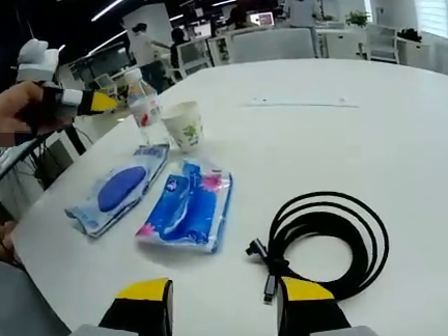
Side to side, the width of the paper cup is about 0.059 m.
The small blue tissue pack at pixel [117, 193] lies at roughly 0.346 m from the camera.
